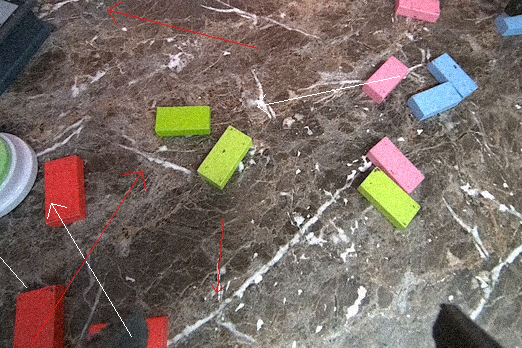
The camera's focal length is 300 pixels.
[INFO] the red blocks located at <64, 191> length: 63mm
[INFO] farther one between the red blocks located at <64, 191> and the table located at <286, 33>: the table
